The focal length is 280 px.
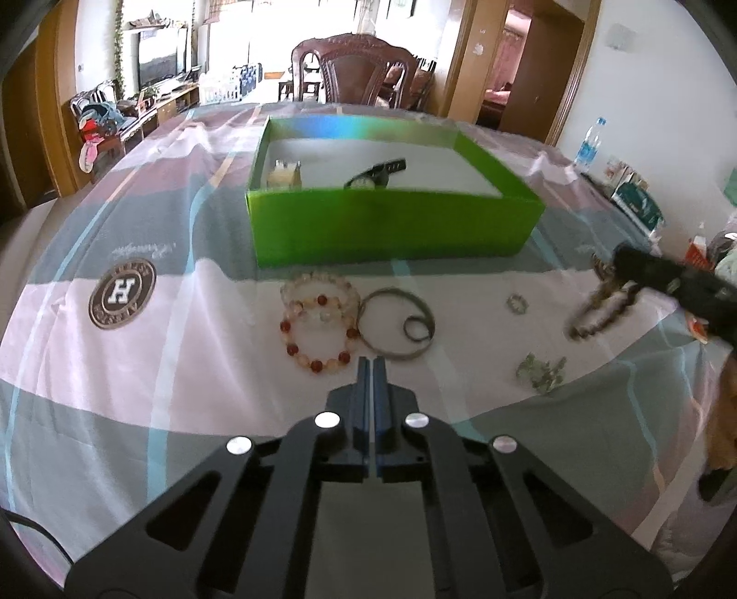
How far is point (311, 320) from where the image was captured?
20.0 centimetres

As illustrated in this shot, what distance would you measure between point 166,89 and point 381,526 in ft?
15.593

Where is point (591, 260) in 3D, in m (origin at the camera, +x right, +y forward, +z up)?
(0.336, 0.329, 0.048)

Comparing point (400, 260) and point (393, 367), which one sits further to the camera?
point (400, 260)

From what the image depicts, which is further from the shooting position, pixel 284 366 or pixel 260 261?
pixel 260 261

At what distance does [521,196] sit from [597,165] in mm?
884

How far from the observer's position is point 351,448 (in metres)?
0.070

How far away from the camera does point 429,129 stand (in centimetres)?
35.4

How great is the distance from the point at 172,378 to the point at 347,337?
0.128 m

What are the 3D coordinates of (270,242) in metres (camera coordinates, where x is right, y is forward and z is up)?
(-0.076, 0.205, 0.038)

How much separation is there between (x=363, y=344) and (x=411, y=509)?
11.4cm

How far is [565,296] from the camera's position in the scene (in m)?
0.262

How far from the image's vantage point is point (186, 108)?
2.954 metres

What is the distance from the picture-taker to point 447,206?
21.6 centimetres

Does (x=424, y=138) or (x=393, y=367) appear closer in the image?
(x=393, y=367)

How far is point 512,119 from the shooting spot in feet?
8.420

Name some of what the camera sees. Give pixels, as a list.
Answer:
- brown bead bracelet (599,309)

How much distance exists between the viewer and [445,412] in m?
0.168
